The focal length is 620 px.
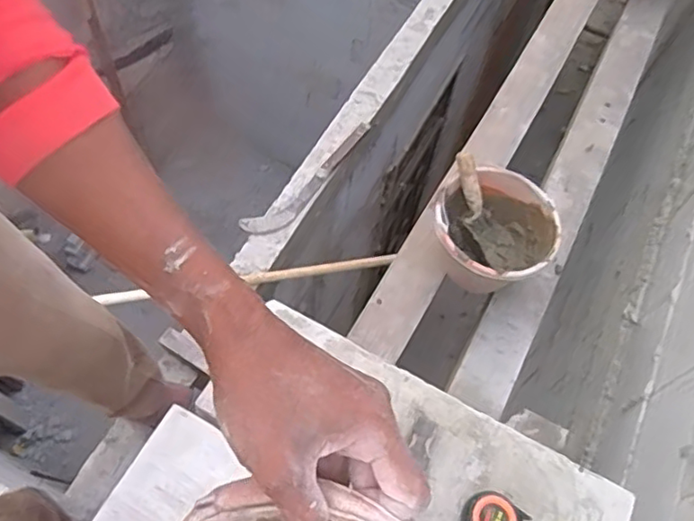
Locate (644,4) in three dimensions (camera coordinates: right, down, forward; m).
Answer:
(0.967, -0.836, 2.020)

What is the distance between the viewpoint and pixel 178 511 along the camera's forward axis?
729mm

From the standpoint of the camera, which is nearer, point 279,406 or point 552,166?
point 279,406

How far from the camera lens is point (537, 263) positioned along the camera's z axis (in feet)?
3.894

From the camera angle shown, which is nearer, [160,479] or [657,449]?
[160,479]

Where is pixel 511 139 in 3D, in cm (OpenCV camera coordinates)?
(43.4, -31.8, 163.4)

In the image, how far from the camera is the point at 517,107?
5.676ft

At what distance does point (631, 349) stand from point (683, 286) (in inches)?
8.77

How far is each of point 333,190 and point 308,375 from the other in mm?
1474

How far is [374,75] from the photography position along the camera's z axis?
181.5 centimetres

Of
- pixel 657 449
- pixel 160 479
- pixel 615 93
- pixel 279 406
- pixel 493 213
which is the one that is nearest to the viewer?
pixel 279 406

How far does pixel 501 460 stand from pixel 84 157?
2.400 ft

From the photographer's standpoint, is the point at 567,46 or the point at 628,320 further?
the point at 567,46

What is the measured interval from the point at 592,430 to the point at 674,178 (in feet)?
2.725

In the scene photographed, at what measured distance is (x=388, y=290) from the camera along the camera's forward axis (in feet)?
4.399

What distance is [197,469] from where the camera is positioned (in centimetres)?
76.0

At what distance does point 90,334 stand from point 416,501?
2.104 ft

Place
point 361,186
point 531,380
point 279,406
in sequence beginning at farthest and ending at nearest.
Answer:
point 531,380
point 361,186
point 279,406

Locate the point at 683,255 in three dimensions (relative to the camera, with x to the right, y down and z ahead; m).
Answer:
(0.756, -0.011, 1.392)

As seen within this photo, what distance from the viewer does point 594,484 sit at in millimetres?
867

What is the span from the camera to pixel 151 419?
1.207m

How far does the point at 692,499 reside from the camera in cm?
84.9

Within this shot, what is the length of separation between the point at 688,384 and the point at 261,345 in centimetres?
99.3
